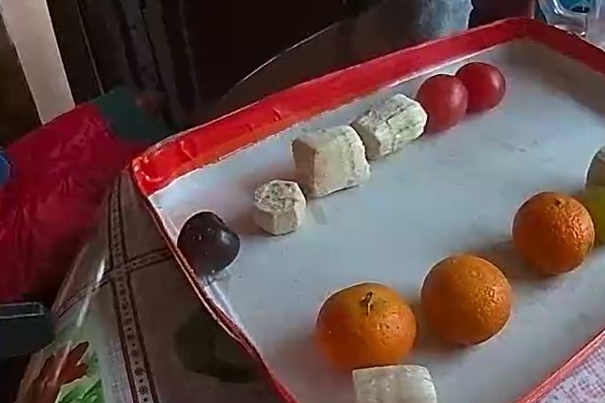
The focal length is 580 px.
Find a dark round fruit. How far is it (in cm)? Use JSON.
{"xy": [210, 246], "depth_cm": 24.0}
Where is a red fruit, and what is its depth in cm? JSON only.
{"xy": [444, 97], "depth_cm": 31.0}
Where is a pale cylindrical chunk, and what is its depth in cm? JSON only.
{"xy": [278, 200], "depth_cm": 25.9}
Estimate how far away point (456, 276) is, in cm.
21.1
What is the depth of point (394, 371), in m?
0.19
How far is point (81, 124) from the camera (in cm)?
68.5
